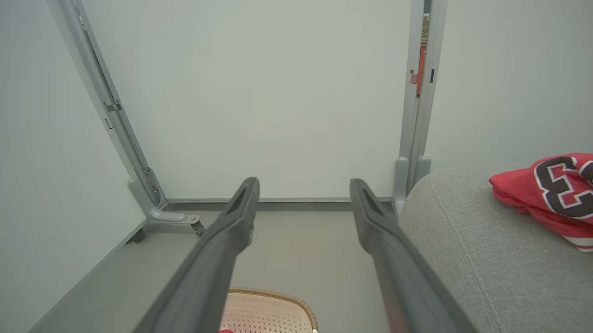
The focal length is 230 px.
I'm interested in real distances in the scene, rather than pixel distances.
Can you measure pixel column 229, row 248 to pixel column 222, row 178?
85.6 centimeters
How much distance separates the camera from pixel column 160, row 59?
71.3 centimeters
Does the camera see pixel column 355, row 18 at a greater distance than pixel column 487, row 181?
yes
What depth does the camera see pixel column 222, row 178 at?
89.2 centimeters
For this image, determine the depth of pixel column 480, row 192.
35.8 centimeters
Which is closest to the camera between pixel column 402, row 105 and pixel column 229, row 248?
pixel column 229, row 248
